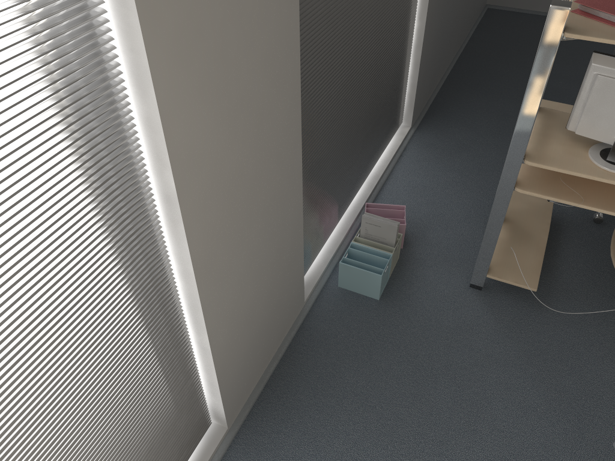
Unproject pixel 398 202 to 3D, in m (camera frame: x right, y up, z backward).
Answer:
(0.62, 0.19, -3.61)

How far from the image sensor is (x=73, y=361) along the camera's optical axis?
138 centimetres

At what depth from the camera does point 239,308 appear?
2100 mm

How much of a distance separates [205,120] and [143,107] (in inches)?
8.7

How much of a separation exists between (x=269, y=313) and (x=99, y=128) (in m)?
1.38

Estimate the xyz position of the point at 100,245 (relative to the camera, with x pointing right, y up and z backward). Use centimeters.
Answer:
(-52, -4, -135)

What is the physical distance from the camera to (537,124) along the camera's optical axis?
2.65 metres

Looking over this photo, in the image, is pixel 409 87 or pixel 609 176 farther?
pixel 409 87

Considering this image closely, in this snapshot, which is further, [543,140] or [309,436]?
[543,140]

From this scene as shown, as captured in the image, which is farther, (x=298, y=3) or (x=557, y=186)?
(x=557, y=186)

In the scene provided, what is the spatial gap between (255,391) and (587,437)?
150 centimetres

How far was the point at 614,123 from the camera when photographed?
7.69ft

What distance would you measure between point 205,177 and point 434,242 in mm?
2054

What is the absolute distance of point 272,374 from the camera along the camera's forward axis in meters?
2.62

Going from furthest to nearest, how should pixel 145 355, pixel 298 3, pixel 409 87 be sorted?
pixel 409 87 > pixel 298 3 > pixel 145 355

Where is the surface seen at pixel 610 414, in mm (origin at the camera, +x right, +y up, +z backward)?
(1391, -845, -2446)

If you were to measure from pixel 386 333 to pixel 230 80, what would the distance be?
1.70m

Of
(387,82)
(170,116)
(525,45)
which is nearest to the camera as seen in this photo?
(170,116)

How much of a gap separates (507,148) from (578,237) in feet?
3.35

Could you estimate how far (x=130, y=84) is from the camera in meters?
1.29

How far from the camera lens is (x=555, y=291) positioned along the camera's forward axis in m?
3.00

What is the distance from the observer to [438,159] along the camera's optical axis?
398 cm

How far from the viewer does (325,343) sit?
2751 millimetres
